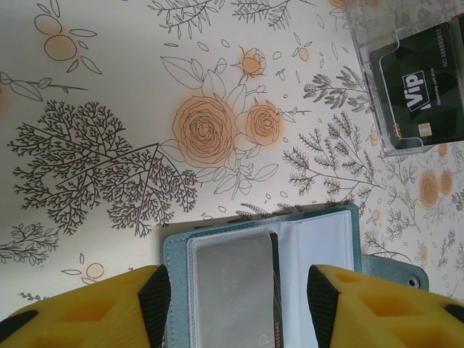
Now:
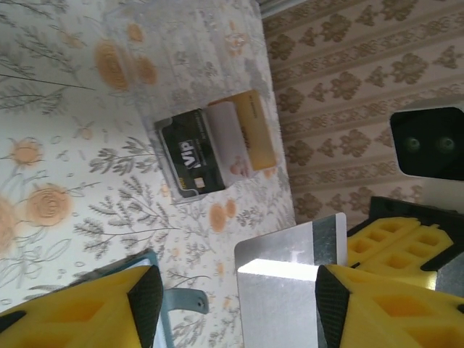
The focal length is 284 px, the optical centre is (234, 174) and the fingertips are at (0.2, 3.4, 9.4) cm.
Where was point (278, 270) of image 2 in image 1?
out of view
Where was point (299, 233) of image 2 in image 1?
out of view
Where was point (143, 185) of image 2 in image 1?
[352, 126]
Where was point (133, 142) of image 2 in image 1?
[347, 73]
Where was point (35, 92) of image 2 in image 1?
[264, 2]
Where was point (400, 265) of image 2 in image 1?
out of view
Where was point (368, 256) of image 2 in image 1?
out of view
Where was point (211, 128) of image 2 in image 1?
[455, 52]
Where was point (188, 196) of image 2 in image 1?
[406, 147]
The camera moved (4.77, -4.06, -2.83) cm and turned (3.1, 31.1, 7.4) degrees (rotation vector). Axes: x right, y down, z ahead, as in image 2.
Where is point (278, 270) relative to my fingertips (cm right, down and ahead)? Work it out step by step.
In image 1: out of view, so can't triangulate
Estimated depth ≈ 11.1 cm
Right of the camera = (x - centre x) · depth / focal length = (278 - 234) · 11.1 / 284 = 1.7 cm
Down from the camera = (y - centre y) · depth / focal length = (270 - 174) · 11.1 / 284 = 3.8 cm
Offset = (right, down, depth) - fingertips = (1.7, 3.8, 11.1) - (0.2, 3.4, 9.4) = (1.5, 0.4, 1.7) cm
Between the fingers? maybe
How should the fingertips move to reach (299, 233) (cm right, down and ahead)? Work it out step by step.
In image 1: out of view, so can't triangulate
Estimated depth ≈ 11.2 cm
Right of the camera = (x - centre x) · depth / focal length = (299 - 234) · 11.2 / 284 = 2.6 cm
Down from the camera = (y - centre y) · depth / focal length = (233 - 174) · 11.2 / 284 = 2.3 cm
Offset = (right, down, depth) - fingertips = (2.6, 2.3, 11.2) - (0.2, 3.4, 9.4) = (2.4, -1.1, 1.8) cm
Between the fingers? no
